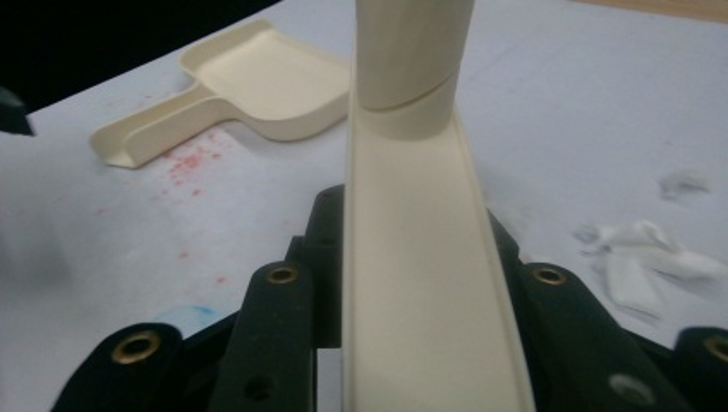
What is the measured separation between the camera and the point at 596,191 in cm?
17.7

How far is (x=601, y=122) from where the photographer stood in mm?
209

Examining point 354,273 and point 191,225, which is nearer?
point 354,273

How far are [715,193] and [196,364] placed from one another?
215mm

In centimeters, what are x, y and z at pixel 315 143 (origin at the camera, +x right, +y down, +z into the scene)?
(-3.0, -3.9, 23.2)

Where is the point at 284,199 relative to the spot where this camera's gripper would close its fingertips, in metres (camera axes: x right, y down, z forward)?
(-0.052, -0.010, 0.090)

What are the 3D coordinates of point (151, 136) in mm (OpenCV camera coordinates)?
(-134, -44, 236)

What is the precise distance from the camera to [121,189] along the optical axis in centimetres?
22.9

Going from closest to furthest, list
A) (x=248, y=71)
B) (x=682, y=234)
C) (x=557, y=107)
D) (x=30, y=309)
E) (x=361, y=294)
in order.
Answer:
(x=361, y=294) < (x=682, y=234) < (x=30, y=309) < (x=557, y=107) < (x=248, y=71)

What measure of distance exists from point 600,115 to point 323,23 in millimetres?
260

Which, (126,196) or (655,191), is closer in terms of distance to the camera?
(655,191)

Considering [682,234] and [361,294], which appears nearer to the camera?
[361,294]

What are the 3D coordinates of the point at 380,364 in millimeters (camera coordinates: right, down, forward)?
(3, 27, 63)

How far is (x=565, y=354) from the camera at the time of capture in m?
0.054

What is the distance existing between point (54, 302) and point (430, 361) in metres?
0.196

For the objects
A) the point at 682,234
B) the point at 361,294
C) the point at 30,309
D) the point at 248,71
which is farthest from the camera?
the point at 248,71

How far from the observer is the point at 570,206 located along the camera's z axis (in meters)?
0.173

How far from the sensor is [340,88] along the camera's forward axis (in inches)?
10.63

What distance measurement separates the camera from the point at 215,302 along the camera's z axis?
0.164 m

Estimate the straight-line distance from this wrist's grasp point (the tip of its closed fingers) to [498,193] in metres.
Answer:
0.093

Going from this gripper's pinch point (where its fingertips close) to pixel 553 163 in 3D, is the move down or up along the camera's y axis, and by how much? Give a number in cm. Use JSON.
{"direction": "up", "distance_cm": 2.8}

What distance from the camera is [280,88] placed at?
28.4cm

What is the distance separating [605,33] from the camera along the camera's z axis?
0.903 feet

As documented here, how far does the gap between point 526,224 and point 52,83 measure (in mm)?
477

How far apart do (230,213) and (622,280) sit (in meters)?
0.183

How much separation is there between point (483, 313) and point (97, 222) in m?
0.226

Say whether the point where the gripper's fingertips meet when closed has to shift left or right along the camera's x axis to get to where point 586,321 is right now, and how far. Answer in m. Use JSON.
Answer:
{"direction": "right", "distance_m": 0.027}
